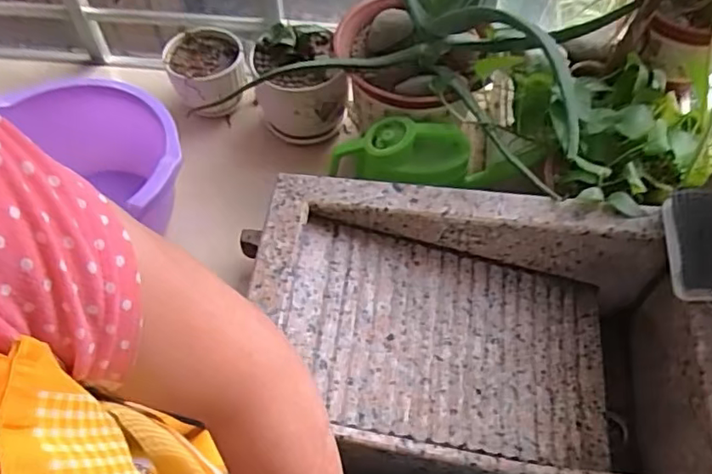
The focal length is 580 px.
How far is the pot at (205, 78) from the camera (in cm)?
108.3
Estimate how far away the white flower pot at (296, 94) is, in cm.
102.5
